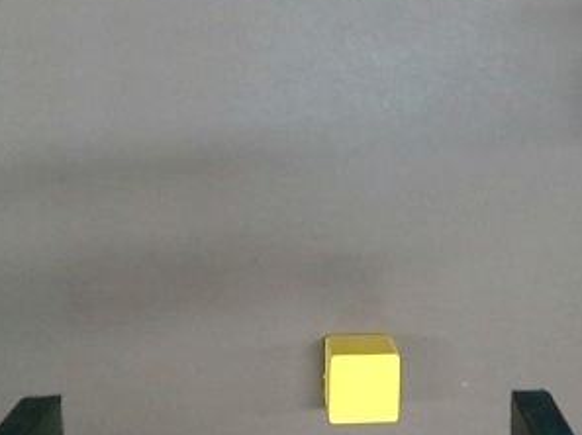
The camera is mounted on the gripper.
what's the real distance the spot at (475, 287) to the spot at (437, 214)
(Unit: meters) 0.064 m.
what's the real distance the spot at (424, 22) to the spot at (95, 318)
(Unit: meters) 0.331 m.
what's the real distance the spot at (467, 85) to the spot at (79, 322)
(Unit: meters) 0.341 m.
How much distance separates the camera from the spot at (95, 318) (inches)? 23.1 in.
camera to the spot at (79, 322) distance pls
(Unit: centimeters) 58.6 cm.
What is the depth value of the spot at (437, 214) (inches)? 22.8 in.
